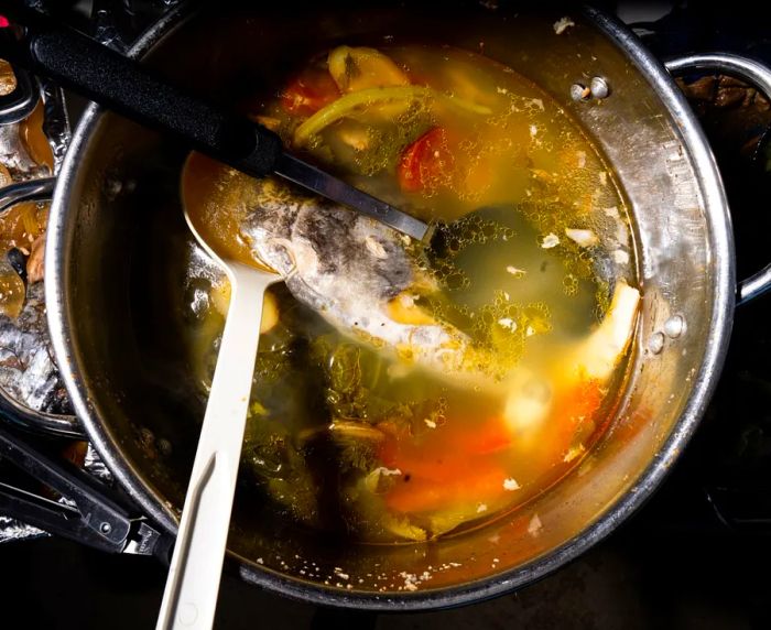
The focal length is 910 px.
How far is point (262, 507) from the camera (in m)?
0.345
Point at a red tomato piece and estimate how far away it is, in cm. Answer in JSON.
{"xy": [426, 163], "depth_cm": 36.9}
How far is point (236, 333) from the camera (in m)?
0.322
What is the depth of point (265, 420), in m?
0.347
